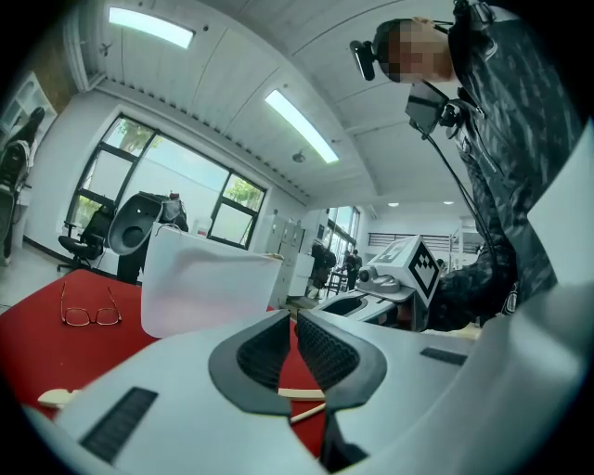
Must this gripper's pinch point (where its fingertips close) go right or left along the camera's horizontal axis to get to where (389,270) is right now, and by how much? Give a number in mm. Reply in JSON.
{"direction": "right", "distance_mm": 108}

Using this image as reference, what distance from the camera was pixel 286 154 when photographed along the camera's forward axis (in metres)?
2.485

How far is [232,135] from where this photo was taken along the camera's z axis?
214.8cm

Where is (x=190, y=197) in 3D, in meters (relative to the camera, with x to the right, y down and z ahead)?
(-2.112, -0.821, 2.278)

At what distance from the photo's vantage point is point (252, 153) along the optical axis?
8.532ft

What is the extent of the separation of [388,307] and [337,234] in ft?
14.370

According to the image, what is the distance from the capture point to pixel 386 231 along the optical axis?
13.452 ft

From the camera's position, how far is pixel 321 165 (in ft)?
8.503

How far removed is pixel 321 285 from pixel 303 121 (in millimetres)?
3583

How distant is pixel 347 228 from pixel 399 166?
2.638 meters

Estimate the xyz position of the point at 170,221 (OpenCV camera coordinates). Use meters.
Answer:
(-0.992, -0.138, 0.853)

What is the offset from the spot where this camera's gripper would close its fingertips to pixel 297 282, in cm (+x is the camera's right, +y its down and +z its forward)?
(-4.5, 100.0, 318.6)

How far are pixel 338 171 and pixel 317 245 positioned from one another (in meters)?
1.977

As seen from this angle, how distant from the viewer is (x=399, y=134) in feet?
4.744

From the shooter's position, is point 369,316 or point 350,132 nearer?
point 369,316

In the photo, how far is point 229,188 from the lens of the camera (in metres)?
2.817

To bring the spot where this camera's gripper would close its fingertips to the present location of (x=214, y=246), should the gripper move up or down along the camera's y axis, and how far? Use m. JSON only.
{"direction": "up", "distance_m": 0.037}

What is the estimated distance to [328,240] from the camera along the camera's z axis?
4.366 metres

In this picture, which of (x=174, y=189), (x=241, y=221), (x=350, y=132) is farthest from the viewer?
(x=241, y=221)

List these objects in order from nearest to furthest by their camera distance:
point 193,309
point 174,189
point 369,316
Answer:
point 369,316, point 193,309, point 174,189

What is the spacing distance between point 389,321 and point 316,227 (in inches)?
167.94

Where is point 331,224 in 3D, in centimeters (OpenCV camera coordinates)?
(103.2, -47.4, 431.7)

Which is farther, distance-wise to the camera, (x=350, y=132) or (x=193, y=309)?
(x=350, y=132)

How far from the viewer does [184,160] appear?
207.7cm

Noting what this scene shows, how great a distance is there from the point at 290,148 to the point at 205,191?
6.216 feet

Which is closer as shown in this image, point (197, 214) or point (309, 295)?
point (197, 214)

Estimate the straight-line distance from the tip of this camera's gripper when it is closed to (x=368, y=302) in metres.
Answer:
0.093
